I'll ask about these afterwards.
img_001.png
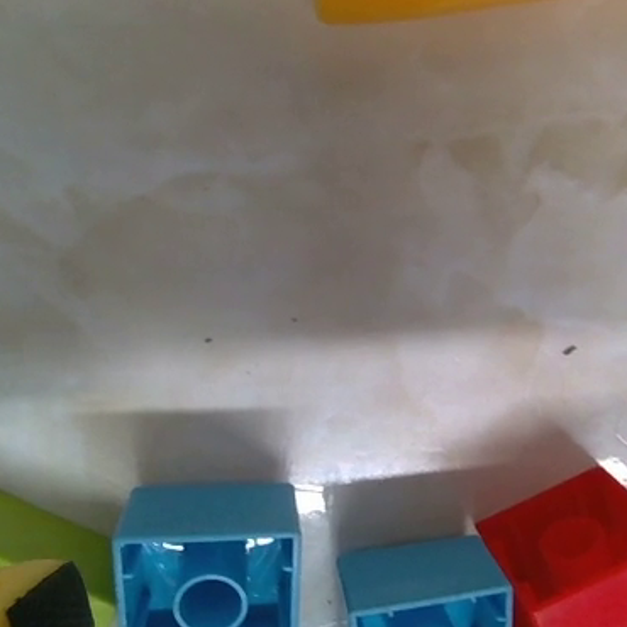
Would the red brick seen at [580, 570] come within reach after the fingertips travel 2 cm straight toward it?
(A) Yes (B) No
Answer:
(B)
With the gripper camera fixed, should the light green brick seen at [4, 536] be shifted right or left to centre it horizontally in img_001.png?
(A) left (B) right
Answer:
(B)
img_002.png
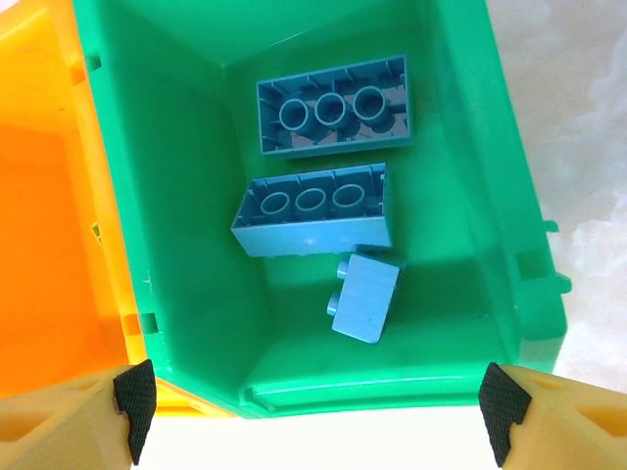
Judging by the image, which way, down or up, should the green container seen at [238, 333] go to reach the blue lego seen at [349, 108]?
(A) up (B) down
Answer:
(A)
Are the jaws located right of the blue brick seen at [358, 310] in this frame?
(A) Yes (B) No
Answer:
(B)
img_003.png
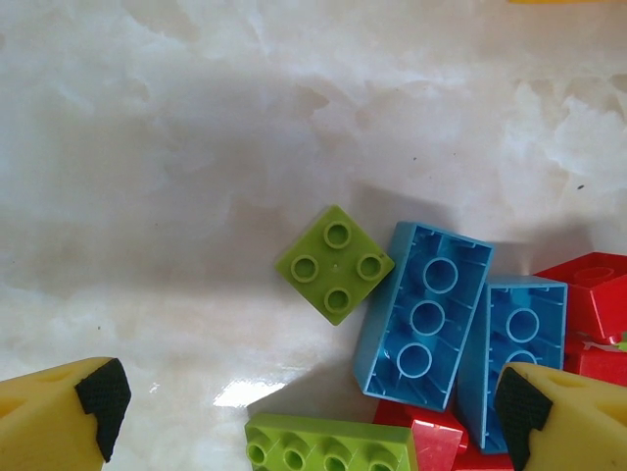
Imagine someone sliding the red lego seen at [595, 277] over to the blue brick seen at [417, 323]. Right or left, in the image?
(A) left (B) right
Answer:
(A)
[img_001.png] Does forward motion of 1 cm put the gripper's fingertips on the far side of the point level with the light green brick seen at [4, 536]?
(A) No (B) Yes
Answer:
(A)
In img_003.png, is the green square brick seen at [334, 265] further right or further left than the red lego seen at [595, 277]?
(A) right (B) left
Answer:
(B)
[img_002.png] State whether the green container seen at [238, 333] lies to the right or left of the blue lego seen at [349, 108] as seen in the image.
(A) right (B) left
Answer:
(B)
